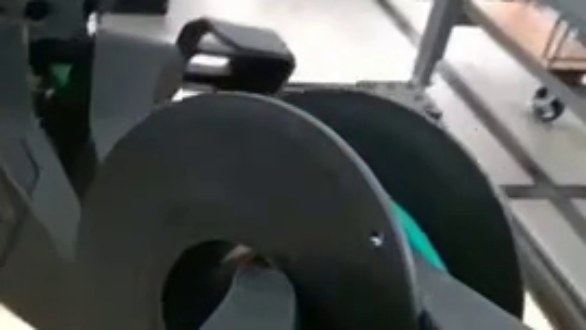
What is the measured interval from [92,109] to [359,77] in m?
2.437

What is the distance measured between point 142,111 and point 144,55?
0.050 feet

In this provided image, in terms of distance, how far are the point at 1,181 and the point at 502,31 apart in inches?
75.78

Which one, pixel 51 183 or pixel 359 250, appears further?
pixel 51 183

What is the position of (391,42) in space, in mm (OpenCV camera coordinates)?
(402, -503, 2891)

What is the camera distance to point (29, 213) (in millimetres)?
138

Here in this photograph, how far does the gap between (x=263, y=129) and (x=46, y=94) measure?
104 millimetres

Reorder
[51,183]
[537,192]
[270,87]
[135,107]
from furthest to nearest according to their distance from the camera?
1. [537,192]
2. [270,87]
3. [135,107]
4. [51,183]

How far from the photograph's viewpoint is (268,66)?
0.220 m

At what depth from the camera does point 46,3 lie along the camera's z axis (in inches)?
6.91

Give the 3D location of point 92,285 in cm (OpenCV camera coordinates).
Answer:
(-3.4, 2.1, 11.9)

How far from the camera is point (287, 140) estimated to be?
0.303ft

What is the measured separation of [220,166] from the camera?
0.324 ft

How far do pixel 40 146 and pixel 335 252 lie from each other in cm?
8.3

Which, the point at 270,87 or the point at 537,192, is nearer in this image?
the point at 270,87

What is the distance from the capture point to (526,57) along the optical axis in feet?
5.963

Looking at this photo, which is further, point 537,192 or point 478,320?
point 537,192

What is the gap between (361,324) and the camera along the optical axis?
0.088m

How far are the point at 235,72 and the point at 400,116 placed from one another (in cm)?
11.1

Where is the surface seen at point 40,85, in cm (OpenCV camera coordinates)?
(-6.5, -2.0, 17.8)

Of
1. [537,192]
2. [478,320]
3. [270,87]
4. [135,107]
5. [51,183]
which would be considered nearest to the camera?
[478,320]

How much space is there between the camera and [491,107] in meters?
2.570

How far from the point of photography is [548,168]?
2270mm
